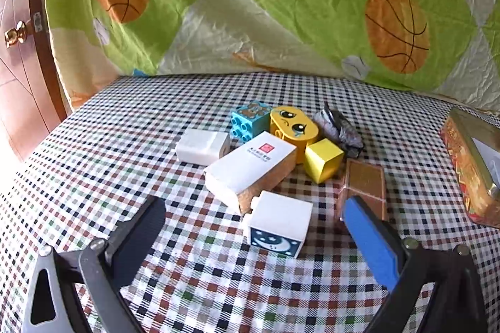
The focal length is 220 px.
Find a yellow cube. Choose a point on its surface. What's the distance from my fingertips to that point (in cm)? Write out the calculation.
Where the fingertips would meet: pixel (253, 192), depth ~ 13.1 cm
Yellow cube: pixel (322, 160), depth ~ 18.2 cm
Ahead = object depth - fingertip depth = 18.2 - 13.1 = 5.1 cm
Right of the fingertips ~ 6.0 cm
Down from the fingertips ~ -1.4 cm
Distance = sqrt(ahead**2 + right**2 + down**2) = sqrt(5.1**2 + 6.0**2 + (-1.4)**2) = 8.0 cm
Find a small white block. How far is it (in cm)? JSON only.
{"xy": [201, 145], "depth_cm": 20.8}
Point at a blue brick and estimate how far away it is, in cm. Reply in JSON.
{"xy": [249, 119], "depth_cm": 22.8}
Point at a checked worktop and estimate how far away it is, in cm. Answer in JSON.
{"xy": [118, 142], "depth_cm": 24.0}
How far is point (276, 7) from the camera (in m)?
0.309
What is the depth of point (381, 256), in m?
0.065
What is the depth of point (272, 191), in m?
0.190
